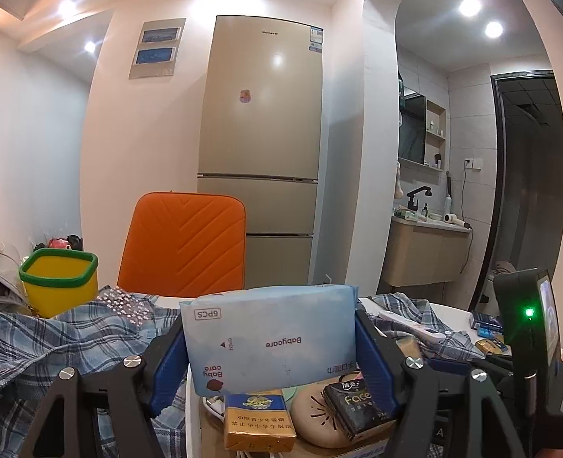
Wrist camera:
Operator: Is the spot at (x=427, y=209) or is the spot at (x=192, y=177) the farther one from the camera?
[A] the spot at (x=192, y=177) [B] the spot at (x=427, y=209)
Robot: [B]
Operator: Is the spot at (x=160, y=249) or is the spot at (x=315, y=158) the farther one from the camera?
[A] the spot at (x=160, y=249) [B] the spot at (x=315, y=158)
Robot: [B]
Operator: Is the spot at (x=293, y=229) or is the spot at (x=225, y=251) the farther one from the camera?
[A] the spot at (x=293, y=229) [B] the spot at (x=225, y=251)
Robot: [A]
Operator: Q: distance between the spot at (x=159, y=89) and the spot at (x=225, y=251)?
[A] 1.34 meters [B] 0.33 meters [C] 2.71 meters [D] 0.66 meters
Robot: [A]
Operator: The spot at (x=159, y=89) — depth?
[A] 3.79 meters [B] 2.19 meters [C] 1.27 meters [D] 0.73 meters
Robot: [C]
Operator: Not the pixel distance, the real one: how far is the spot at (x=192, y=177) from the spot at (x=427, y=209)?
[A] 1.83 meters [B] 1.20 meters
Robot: [A]
